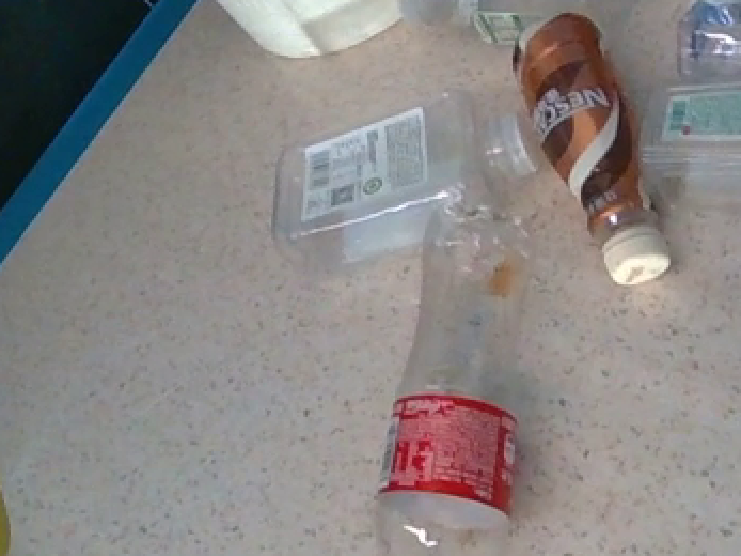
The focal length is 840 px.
Which is nearer to the fingers' tips: the red-labelled bottle at (447, 454) or the brown bottle at (581, 122)? The red-labelled bottle.
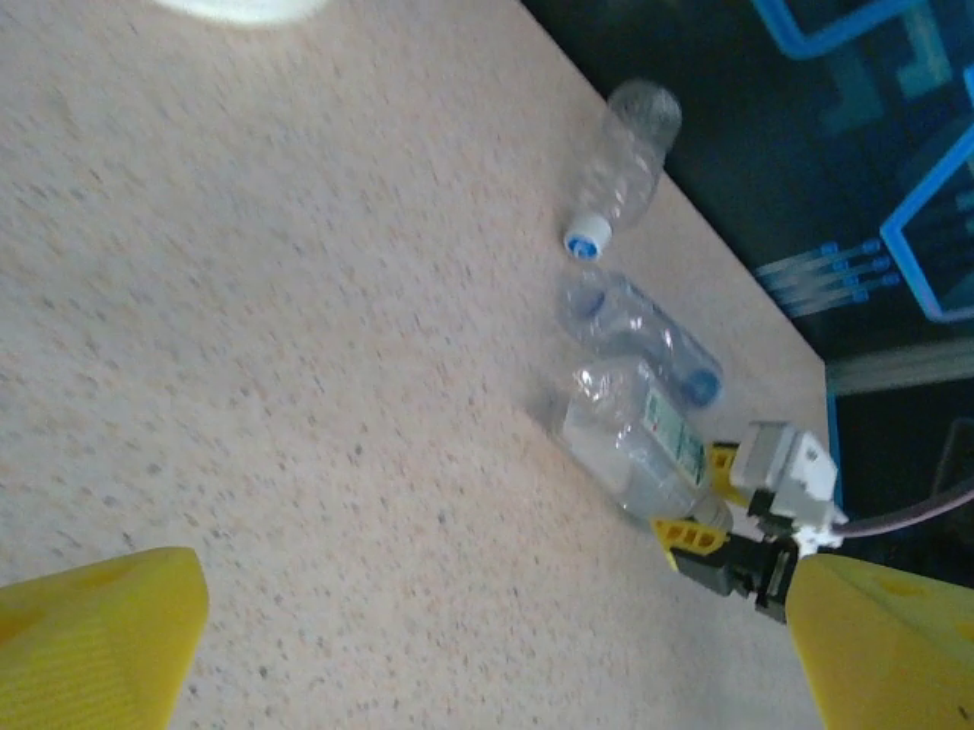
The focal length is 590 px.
Which is nearer to the fingers' tips: the blue-capped bottle at (633, 324) or the green-labelled bottle at (639, 443)? The green-labelled bottle.
